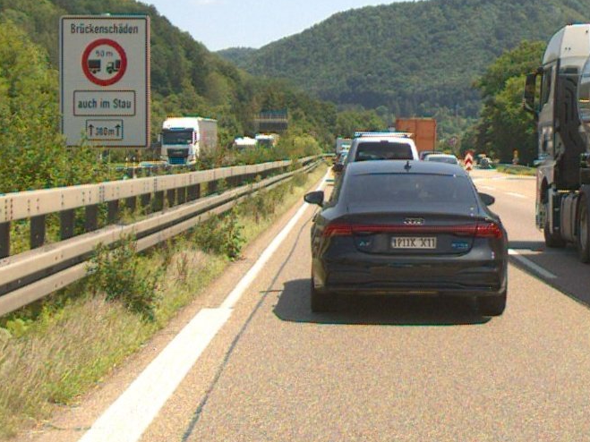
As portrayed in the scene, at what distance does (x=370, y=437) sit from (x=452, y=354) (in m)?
3.37

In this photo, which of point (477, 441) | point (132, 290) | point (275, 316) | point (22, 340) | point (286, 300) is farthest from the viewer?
point (286, 300)

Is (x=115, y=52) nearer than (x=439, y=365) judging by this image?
No

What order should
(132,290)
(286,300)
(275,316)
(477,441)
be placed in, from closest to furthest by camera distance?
(477,441), (132,290), (275,316), (286,300)

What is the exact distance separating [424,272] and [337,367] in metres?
2.33

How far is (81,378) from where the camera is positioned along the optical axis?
30.2 feet

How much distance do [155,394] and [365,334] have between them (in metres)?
3.36

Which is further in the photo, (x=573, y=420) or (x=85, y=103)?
(x=85, y=103)

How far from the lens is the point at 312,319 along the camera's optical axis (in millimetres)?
13297

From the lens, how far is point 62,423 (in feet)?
27.0

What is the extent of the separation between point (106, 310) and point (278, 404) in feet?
10.0

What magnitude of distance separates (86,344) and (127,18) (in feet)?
44.6

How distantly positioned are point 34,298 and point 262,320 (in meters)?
3.34

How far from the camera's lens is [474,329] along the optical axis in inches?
500

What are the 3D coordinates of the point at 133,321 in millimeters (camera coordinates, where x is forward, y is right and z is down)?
(11687, -1273, 762)

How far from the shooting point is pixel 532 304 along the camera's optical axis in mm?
14713

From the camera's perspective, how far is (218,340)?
470 inches

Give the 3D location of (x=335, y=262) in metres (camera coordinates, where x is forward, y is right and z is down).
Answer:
(12.66, 0.36, 0.34)

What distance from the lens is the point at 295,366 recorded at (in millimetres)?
10412

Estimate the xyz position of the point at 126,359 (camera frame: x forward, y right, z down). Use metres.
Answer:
(10.60, -1.21, 0.95)

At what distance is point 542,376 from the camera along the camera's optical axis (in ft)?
32.8

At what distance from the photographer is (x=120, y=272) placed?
482 inches

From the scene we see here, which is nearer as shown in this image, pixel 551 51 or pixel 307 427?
pixel 307 427
